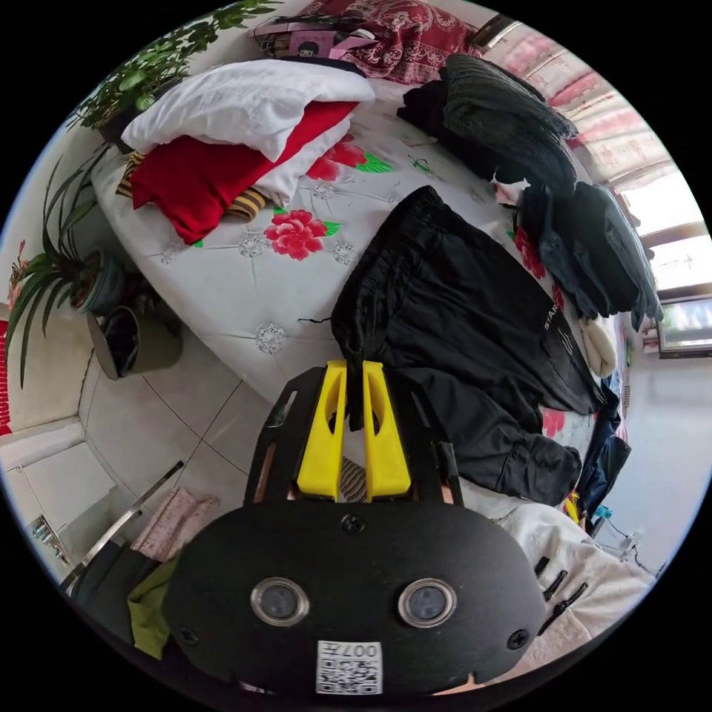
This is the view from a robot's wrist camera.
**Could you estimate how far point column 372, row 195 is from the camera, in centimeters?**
Looks like 27.2 centimeters.

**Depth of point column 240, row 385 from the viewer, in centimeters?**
Around 94.7 centimeters.

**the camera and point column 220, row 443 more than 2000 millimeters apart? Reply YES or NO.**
NO

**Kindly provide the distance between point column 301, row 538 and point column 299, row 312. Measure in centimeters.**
Somewhere around 22.7 centimeters.

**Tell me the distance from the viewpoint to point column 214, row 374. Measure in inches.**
I'd estimate 36.1 inches.

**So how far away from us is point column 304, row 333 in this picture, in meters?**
Point column 304, row 333 sits about 0.236 meters away.

